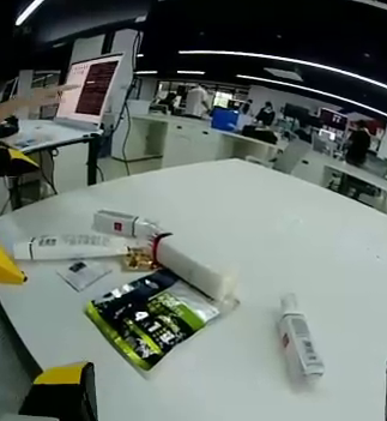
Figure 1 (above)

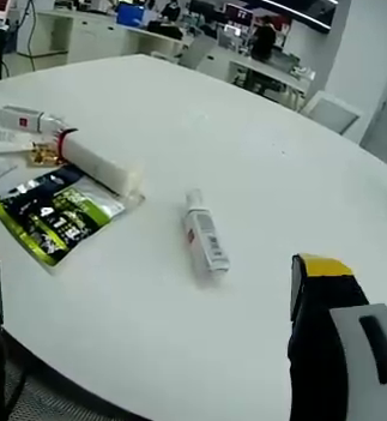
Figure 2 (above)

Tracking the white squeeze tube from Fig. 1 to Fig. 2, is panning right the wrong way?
yes
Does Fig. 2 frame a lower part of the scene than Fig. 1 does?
yes
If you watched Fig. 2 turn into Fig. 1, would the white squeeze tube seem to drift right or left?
right
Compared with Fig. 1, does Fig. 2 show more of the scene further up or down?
down
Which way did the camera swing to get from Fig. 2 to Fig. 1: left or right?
left
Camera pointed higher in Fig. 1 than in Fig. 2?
yes
